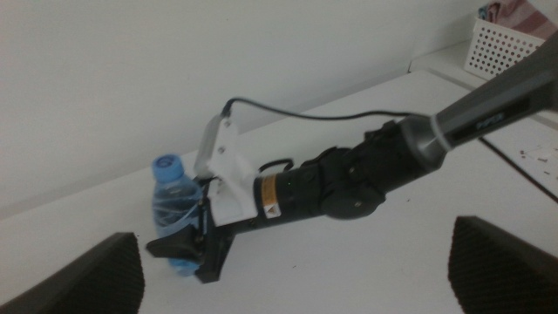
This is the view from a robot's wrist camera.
| left/right shift for the bottle at 173,205 (inches; count right as positive) | -5 |
| remaining end effector advance to the bottle at 173,205 (inches) | 11 |
